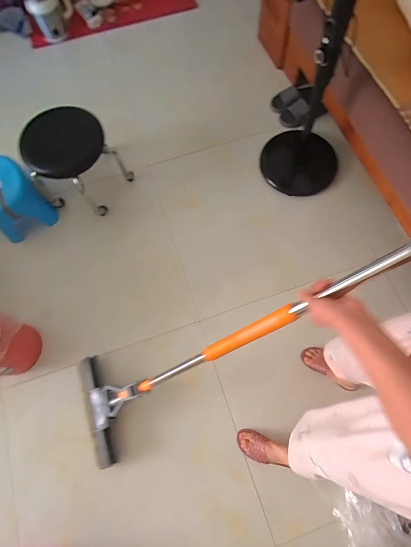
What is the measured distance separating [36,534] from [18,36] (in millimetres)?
1908

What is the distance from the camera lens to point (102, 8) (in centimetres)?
152.8

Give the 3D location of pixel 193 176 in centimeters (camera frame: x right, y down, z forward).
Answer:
(-4.8, -44.9, 144.5)

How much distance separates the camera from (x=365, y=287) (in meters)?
1.208

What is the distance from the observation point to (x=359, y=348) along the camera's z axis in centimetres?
37.1

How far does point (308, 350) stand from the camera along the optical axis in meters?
1.092

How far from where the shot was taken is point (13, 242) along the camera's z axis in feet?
3.994

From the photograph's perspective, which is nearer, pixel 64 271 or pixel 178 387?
pixel 178 387

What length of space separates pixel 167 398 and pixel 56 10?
65.83 inches

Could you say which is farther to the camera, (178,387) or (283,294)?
(283,294)

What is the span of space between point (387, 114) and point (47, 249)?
1.438m

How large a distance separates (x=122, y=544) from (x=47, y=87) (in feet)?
5.971

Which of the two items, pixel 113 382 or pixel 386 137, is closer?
pixel 113 382

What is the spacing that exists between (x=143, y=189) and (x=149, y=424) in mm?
943

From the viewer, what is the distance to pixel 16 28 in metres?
1.477

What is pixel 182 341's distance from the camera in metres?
1.125

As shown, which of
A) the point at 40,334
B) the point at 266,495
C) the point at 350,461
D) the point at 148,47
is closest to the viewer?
the point at 350,461

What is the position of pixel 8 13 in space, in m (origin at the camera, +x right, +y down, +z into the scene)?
(-0.872, -1.153, 1.462)

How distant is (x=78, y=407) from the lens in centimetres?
108.3

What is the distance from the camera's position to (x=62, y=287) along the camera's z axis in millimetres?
1204

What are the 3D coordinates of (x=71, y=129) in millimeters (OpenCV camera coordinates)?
(-480, -519, 1155)

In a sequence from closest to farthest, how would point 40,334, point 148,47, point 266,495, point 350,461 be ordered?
point 350,461 → point 266,495 → point 40,334 → point 148,47

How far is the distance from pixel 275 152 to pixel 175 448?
116.4 cm
